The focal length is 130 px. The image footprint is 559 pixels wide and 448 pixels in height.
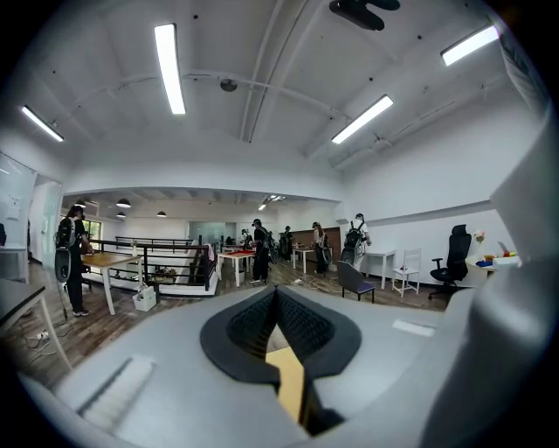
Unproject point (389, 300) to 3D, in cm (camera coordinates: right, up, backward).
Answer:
(197.9, -138.7, -170.7)

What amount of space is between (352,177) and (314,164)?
48.65 inches

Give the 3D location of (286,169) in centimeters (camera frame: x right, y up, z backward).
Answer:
(20.9, 135.4, -323.9)

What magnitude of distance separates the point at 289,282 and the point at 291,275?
69.7 cm

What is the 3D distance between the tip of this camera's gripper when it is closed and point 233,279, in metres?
3.924

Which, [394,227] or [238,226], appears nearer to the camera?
[394,227]

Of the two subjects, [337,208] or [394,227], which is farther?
[337,208]

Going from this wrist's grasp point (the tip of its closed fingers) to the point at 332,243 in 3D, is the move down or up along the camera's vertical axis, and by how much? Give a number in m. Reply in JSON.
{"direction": "down", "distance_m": 0.720}

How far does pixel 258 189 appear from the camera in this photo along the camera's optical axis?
114.44 inches

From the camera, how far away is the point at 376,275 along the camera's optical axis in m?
2.867

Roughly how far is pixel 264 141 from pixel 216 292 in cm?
379.9

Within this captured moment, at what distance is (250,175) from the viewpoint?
113.63 inches

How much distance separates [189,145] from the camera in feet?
8.065

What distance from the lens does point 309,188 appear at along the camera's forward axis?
11.168 ft

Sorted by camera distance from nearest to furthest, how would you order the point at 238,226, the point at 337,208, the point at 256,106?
the point at 256,106
the point at 337,208
the point at 238,226

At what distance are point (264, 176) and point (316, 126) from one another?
1.696 meters

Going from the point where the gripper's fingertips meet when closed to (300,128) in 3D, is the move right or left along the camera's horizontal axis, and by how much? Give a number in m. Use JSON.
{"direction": "right", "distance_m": 0.506}

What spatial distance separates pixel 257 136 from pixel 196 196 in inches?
144.57

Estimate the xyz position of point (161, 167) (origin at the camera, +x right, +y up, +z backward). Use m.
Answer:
(-2.552, 1.194, -2.205)

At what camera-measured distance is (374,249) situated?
2.942 m

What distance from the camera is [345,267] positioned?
5.394ft

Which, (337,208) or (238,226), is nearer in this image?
(337,208)

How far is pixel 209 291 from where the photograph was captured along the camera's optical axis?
7.554ft

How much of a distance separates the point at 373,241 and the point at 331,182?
206.5 cm

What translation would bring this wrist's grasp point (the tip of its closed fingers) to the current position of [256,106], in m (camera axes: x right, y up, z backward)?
(-0.420, 2.276, -1.926)

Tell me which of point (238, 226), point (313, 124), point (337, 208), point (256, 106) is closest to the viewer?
point (256, 106)

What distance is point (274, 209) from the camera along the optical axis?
6018 millimetres
